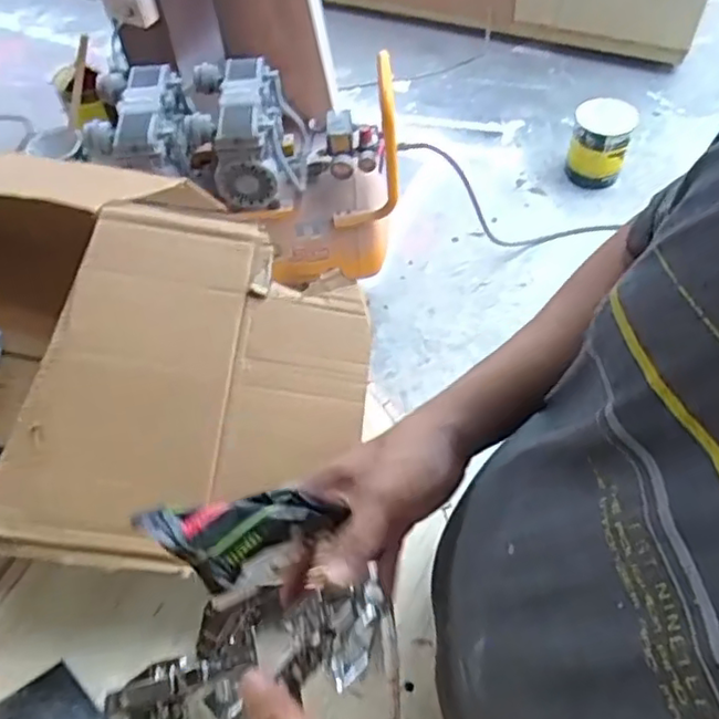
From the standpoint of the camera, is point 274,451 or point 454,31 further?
point 454,31

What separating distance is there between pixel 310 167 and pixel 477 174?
2.640 feet

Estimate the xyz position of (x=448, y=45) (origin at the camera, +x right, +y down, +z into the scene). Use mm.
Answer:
(319, -1124, 2472)

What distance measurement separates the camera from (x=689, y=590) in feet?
0.757

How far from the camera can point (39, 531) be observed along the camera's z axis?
557 millimetres

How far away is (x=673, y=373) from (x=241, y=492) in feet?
1.361

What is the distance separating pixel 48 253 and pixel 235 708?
0.517 m

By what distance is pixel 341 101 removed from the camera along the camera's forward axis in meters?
2.427

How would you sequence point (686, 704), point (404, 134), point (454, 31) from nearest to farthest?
1. point (686, 704)
2. point (404, 134)
3. point (454, 31)

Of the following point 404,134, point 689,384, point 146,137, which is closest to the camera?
point 689,384

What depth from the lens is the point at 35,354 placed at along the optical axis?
2.437 ft

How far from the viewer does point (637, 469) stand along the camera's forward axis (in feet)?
0.883

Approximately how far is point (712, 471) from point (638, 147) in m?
2.240

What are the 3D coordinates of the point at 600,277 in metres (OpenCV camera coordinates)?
(0.163, -0.056, 0.468)

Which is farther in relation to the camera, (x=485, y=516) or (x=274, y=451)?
(x=274, y=451)

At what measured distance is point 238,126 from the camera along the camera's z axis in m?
1.373

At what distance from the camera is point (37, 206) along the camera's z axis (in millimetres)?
703

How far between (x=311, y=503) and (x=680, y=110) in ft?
7.492

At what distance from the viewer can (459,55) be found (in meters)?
2.461

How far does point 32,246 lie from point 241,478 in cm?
36.5

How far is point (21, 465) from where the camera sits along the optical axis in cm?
56.9

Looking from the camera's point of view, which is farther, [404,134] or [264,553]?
[404,134]

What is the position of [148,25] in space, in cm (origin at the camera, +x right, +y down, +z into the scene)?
(-52.3, -82.7, 171.1)
